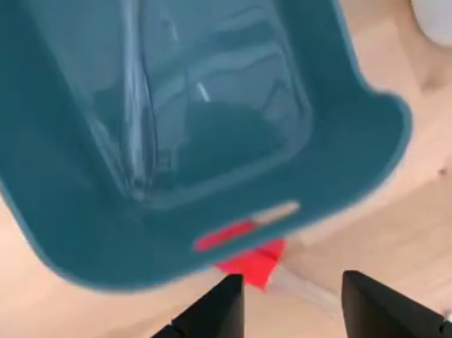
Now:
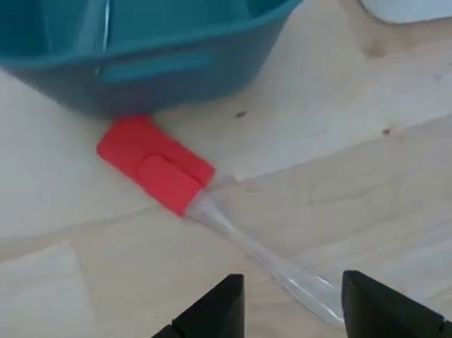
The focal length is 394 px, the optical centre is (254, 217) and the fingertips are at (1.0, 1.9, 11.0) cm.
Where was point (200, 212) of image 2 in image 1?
[277, 283]
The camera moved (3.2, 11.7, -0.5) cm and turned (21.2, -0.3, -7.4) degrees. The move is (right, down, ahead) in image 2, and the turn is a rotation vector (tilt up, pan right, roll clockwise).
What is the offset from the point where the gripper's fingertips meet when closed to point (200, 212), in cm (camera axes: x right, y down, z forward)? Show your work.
In image 1: (277, 283)
Lens distortion: small
With the camera's turn undone = (277, 283) rotated by (-21.2, 0.3, 7.4) degrees = (262, 454)
Disparity in y = 454 - 212 = 242 px
Pixels from centre = 454 - 217 = 237 px
Depth = (focal length * move down - pixels from centre * move ahead) / disparity = (394 * 11.7 - 237 * (-0.5)) / 242 = (4609.8 - (-118.5)) / 242 = 4728.3 / 242 = 19.5 cm
Right of the camera = (x - centre x) * depth / focal length = (200 - 254) * 19.5 / 394 = -2.7 cm
Down from the camera = (y - centre y) * depth / focal length = (212 - 217) * 19.5 / 394 = -0.2 cm
From the fingertips = (right, down, depth) - fingertips = (-2.7, -0.2, 19.5) - (1.0, 1.9, 11.0) = (-3.7, -2.1, 8.5) cm
Would the fingertips close on that exact spot? no
